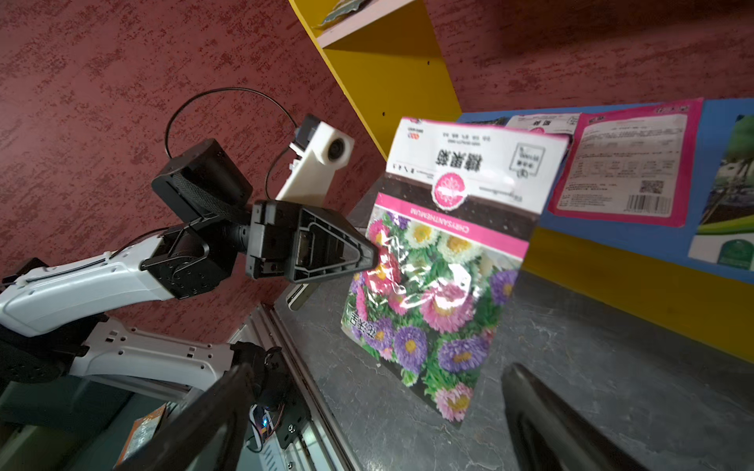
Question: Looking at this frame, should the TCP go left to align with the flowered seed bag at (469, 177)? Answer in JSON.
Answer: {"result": false}

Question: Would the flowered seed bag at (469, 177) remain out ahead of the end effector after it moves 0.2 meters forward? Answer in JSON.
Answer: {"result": false}

